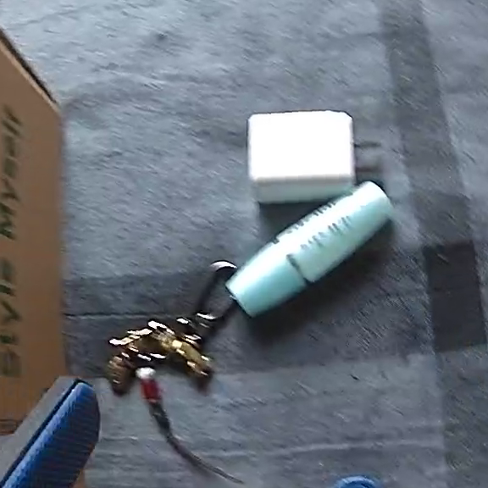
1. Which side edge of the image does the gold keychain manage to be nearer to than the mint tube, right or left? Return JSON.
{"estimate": "left"}
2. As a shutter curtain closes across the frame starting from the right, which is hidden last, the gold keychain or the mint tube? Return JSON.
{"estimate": "the gold keychain"}
